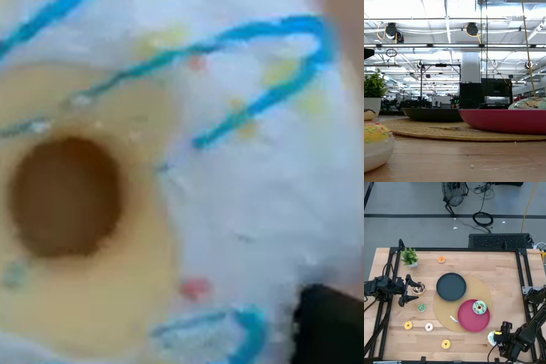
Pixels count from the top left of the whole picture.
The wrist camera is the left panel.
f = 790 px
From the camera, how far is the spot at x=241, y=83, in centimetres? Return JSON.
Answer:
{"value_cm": 9.8}
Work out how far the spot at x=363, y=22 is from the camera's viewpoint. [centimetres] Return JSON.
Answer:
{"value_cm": 12.7}
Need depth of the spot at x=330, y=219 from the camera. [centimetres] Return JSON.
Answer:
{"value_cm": 10.4}
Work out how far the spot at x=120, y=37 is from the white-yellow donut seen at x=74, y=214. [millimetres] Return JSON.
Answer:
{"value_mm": 26}
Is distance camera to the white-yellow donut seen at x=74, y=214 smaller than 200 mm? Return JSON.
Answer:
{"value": true}
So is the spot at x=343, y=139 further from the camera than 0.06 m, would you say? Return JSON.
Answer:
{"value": true}
